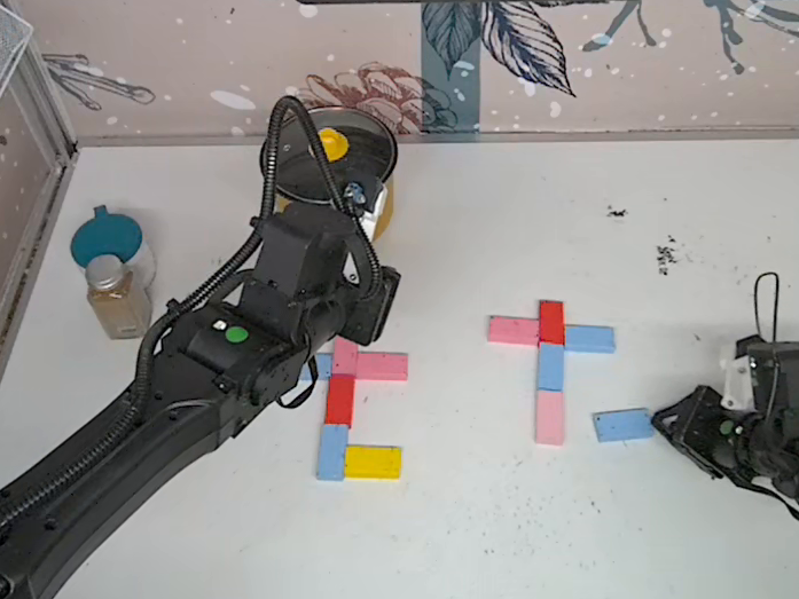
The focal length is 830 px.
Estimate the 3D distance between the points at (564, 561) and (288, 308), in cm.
44.7
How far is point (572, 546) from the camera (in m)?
0.858
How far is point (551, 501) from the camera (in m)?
0.888
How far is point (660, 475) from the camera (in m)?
0.903
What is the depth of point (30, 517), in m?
0.446
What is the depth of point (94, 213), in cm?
105.3
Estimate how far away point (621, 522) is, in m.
0.876
